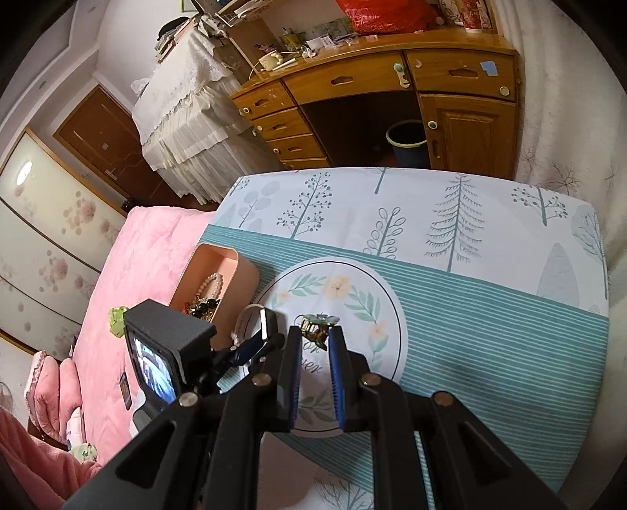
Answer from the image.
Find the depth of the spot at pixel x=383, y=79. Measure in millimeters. 604
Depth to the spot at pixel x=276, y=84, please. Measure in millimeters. 793
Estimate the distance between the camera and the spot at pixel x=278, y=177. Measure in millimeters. 431
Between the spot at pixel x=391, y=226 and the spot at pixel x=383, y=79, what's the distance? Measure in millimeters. 651
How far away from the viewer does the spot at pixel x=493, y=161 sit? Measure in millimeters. 632
